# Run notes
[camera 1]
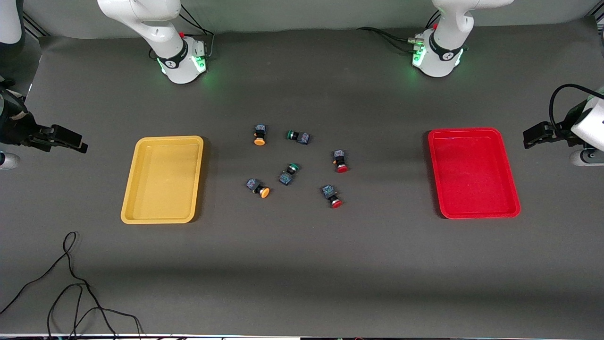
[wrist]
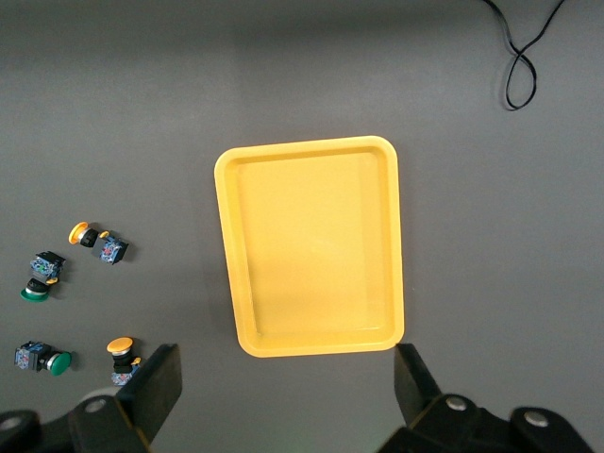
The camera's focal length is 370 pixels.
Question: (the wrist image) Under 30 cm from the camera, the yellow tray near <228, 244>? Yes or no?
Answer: no

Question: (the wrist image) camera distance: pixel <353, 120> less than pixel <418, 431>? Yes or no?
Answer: no

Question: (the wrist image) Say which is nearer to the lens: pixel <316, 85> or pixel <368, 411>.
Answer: pixel <316, 85>

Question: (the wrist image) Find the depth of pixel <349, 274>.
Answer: ~58.5 cm

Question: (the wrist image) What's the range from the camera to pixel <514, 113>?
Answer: ~52.2 cm

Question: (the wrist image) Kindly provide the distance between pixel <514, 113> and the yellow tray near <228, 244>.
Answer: ~46.4 cm

